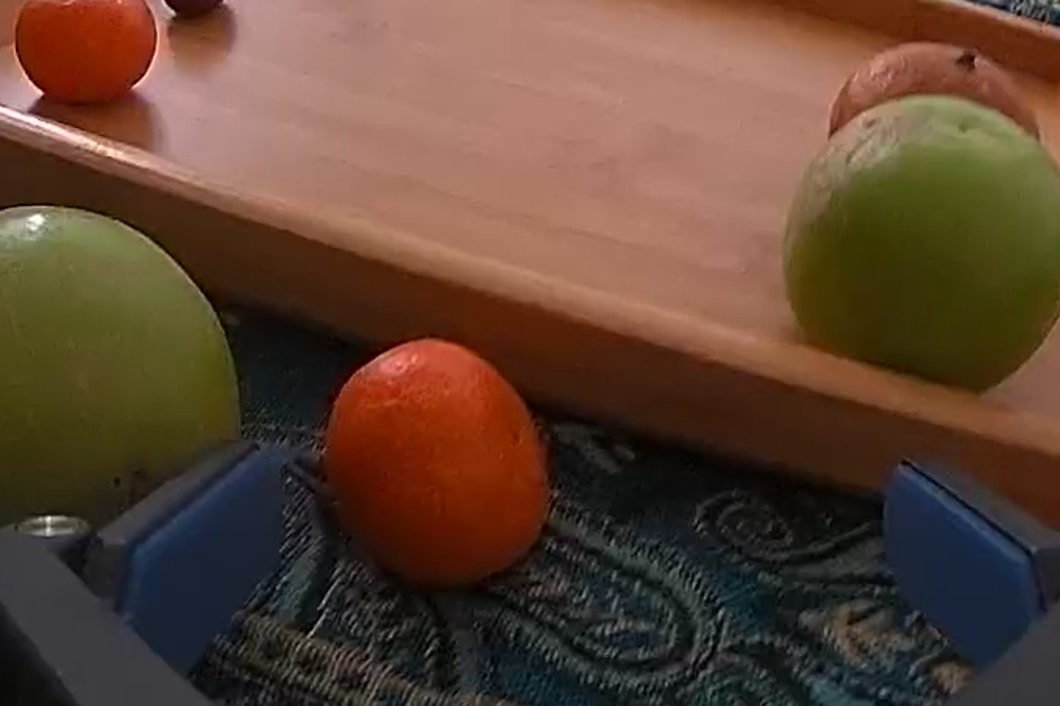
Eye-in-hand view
To slide the green fruit at column 53, row 381 toward the orange at column 439, row 459, which way do I push it, left or right, from the camera's view?
Answer:
Right.
If the camera were centred on the green fruit at column 53, row 381 and should pan to centre the orange at column 439, row 459, which pan direction would be an error, left or right?
Answer:
Left.
